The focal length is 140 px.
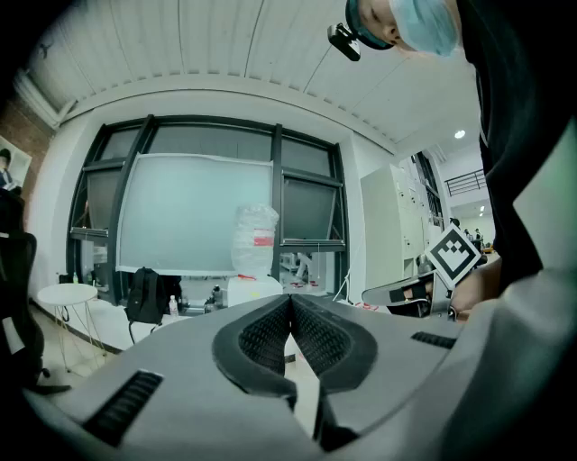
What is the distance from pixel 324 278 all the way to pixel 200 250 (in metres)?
1.64

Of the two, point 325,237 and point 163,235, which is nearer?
point 163,235

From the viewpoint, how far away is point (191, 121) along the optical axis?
1.26 m

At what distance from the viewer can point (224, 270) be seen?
1301 millimetres

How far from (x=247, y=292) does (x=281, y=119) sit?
1971 mm

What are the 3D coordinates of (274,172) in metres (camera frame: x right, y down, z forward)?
(-0.166, -0.640, 1.479)

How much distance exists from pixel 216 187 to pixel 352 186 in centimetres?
166.6

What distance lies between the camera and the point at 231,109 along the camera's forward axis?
1.28 m

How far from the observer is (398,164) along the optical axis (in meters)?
2.06

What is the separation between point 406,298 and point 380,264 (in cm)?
134.6

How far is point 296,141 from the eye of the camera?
1.77m

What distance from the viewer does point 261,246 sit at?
792 millimetres

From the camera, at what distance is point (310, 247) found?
1547 mm

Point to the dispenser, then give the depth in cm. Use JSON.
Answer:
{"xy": [251, 289], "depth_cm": 71.7}

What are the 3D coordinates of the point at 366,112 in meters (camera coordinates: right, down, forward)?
(1.171, -1.765, 1.511)

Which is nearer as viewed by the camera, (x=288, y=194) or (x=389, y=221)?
(x=389, y=221)

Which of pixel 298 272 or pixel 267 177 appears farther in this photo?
pixel 298 272

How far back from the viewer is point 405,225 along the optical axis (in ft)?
3.61
